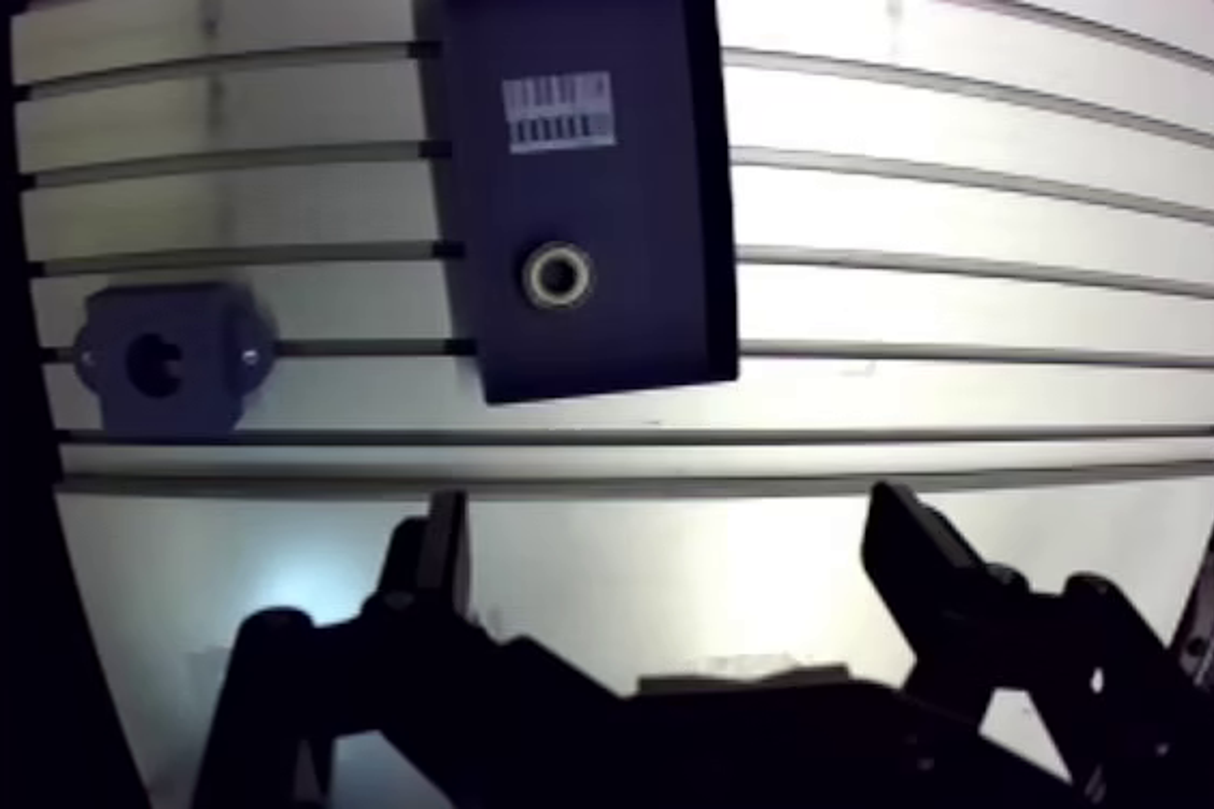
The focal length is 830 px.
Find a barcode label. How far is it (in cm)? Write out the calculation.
Pixel: (560, 110)
Edges: (503, 117), (615, 106)
Size in the image = √((615 - 503)² + (117 - 106)²) = 113 px
True size ≈ 5.3 cm
Distance from the camera = focal length · true size / size in the image = 830 · 5.3 / 113 = 38.9 cm
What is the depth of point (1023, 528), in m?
0.451
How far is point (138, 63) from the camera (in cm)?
36.3
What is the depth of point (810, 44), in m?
0.366
